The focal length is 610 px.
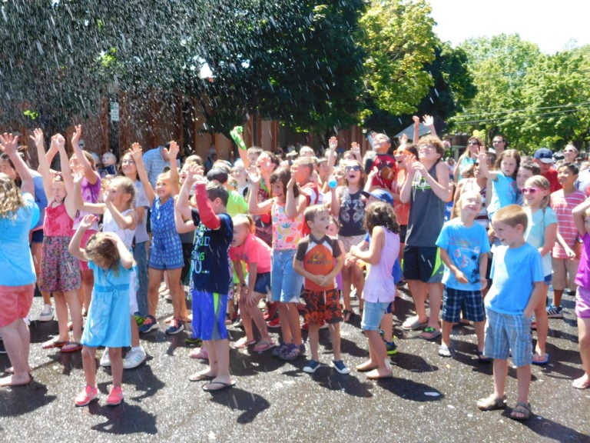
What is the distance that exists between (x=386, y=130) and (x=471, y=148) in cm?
2965

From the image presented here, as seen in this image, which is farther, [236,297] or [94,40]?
[94,40]

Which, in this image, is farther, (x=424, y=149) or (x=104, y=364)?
(x=424, y=149)

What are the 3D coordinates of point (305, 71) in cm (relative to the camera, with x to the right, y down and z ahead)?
(36, -518, 2100)

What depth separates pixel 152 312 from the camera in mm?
6562

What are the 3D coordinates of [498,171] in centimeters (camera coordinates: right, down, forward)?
(225, -55, 674)

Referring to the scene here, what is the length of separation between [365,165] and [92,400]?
444cm

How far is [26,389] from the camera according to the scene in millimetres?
4879

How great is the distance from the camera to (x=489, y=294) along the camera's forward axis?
462cm

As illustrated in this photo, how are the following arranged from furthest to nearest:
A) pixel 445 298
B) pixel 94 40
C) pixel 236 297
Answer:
pixel 94 40 → pixel 236 297 → pixel 445 298

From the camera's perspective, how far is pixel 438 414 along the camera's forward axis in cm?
449

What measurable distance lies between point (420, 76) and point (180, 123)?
49.0 feet

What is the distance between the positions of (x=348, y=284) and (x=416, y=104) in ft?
98.7

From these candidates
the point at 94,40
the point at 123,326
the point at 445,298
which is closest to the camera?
the point at 123,326

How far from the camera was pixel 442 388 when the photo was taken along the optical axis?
4996mm

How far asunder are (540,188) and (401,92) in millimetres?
28680

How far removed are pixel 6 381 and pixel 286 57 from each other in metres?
17.3

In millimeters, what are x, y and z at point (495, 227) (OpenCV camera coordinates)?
(1479, 42, 4480)

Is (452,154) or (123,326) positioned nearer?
(123,326)

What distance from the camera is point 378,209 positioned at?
17.2 feet

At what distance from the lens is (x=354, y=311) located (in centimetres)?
720

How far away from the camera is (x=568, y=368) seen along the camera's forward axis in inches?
216

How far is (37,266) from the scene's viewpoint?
7.12 m
